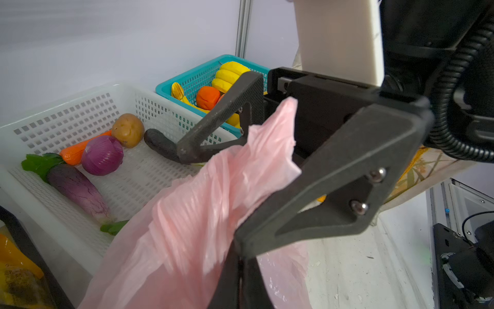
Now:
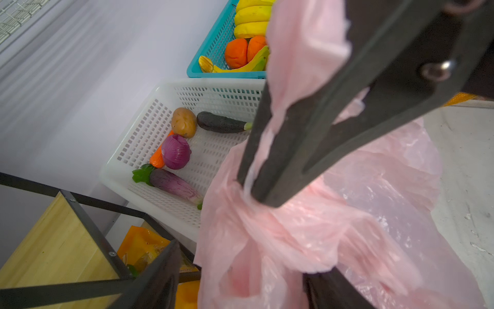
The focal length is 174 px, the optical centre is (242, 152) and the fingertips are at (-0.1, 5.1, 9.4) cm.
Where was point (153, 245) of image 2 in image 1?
[6, 263]
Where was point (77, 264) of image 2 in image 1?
out of view
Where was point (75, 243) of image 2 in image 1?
out of view
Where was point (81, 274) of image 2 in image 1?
out of view
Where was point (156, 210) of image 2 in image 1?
[43, 213]
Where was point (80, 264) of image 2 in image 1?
out of view
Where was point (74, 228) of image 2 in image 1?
out of view
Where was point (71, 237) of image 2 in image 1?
out of view
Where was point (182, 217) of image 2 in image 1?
[78, 233]
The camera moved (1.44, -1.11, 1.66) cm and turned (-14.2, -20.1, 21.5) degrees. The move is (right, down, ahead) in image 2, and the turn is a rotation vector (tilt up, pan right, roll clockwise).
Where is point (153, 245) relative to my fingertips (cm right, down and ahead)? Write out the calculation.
In image 1: (6, 263)
Lens distortion: small, but non-square pixels can throw off triangulation
Depth: about 29.2 cm
Right of the camera: about -14.9 cm
Down from the camera: about 14.6 cm
Offset = (right, down, depth) - fingertips = (-14.9, 14.6, 29.2) - (-0.1, 5.1, 9.4) = (-14.8, 9.5, 19.8) cm
Between the fingers? no
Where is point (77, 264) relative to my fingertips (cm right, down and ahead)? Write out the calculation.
In image 1: out of view, so can't triangulate
Depth: about 18.5 cm
Right of the camera: about -17.6 cm
Down from the camera: about 11.2 cm
Offset = (right, down, depth) - fingertips = (-17.6, 11.2, 18.5) - (-0.1, 5.1, 9.4) = (-17.5, 6.1, 9.1) cm
Between the fingers? no
